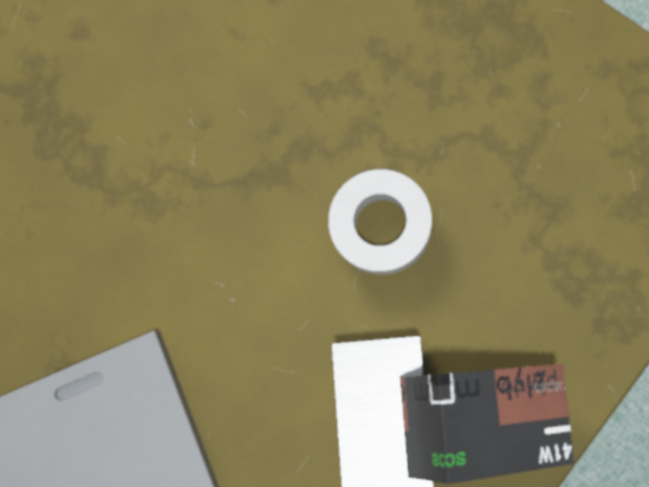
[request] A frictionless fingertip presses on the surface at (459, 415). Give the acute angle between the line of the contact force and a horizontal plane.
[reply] about 58°
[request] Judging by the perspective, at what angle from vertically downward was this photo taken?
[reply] about 12°
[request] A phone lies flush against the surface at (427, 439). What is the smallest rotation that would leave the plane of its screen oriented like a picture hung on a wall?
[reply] about 32°
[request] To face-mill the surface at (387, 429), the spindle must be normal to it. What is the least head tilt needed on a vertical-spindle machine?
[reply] about 0°
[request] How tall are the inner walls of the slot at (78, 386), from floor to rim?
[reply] about 0.003 m
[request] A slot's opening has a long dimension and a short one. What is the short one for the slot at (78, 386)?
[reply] about 0.008 m
